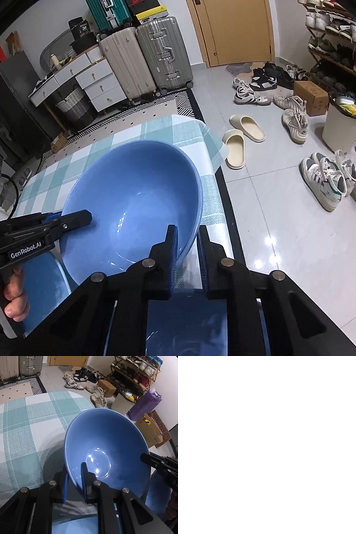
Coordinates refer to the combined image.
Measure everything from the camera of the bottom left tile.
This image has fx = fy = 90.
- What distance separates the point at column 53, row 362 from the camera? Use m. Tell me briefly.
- Around 1.476 m.
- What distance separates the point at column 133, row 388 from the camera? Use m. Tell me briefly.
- Around 1.300 m.
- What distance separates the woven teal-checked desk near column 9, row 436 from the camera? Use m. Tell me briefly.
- Around 0.170 m.
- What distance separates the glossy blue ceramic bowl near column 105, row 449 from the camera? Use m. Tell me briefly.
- Around 0.197 m.
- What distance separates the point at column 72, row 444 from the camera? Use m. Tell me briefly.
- Around 0.136 m.
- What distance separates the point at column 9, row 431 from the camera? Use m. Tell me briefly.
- Around 0.174 m.
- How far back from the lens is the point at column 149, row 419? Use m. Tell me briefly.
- About 1.029 m from the camera.
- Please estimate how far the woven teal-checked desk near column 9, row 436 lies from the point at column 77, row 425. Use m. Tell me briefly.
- approx 0.186 m
